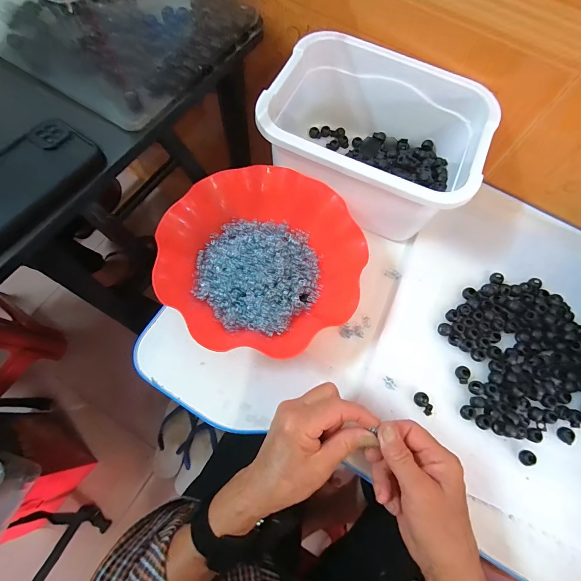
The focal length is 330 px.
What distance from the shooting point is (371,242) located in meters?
0.458

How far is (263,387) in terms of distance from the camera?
0.375m

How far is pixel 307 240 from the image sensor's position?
0.430 meters

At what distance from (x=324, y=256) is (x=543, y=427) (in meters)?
0.310

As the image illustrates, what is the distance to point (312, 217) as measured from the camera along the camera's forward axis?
42.6 centimetres

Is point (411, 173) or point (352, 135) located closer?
point (411, 173)

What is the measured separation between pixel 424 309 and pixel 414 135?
253 millimetres

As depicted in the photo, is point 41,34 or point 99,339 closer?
point 41,34

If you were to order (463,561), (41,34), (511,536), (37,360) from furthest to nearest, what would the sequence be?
(37,360) > (41,34) > (511,536) > (463,561)

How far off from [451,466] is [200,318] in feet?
0.902

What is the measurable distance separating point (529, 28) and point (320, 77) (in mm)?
235

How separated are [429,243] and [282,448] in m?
0.317

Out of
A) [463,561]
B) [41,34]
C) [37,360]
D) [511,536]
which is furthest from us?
[37,360]

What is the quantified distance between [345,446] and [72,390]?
1.043 metres

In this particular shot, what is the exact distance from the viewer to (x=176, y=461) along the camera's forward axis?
0.917 meters

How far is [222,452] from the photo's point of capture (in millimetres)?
502

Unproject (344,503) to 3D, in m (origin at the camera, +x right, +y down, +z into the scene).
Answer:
(0.109, 0.430, 0.657)

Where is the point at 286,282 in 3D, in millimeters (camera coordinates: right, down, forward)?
(-5, -9, 390)

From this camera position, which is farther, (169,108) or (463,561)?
(169,108)

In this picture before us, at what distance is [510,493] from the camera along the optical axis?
0.346m

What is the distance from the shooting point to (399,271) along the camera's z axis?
1.423 ft

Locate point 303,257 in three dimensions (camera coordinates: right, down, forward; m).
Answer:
(0.016, -0.042, 0.416)

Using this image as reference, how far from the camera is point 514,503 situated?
0.344 m
